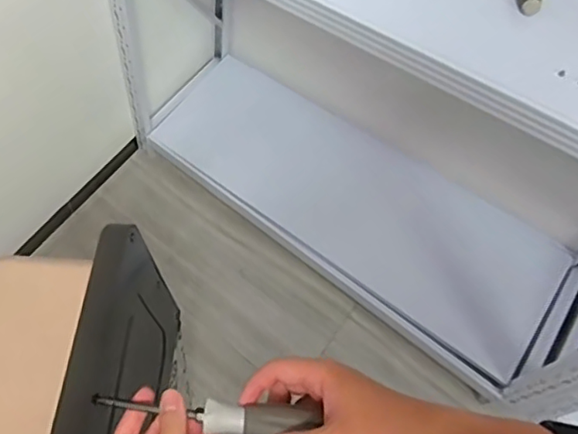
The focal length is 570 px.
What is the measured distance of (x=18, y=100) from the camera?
146.9cm

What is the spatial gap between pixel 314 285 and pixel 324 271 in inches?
2.82

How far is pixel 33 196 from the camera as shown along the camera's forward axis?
5.271 feet

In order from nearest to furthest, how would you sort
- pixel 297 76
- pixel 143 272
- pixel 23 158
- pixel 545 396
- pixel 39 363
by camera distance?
pixel 39 363
pixel 143 272
pixel 545 396
pixel 23 158
pixel 297 76

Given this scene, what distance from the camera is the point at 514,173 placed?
1.586 meters

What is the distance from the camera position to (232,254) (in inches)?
67.38

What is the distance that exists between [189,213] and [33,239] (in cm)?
48.4

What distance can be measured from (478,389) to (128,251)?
1206mm

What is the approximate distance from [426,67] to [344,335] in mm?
943

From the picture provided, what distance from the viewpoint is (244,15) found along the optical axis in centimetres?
164.1

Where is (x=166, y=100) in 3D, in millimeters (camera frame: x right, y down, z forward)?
(-392, -369, 1749)

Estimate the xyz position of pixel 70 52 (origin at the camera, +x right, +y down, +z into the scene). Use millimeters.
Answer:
(-612, -457, 1473)

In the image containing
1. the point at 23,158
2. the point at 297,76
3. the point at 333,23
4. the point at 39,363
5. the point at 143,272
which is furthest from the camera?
the point at 297,76

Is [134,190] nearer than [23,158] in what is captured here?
No

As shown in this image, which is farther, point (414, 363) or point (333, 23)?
point (414, 363)

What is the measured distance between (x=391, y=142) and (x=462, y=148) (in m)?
0.209

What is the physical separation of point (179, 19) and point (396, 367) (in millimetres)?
1125

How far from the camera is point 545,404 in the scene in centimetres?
143.2

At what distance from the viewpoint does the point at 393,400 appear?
0.470 meters

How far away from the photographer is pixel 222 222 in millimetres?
1761

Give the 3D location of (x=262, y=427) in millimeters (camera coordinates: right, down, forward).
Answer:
(-26, 163, 477)

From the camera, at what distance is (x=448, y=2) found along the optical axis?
1177 mm

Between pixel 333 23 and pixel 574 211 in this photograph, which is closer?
pixel 333 23
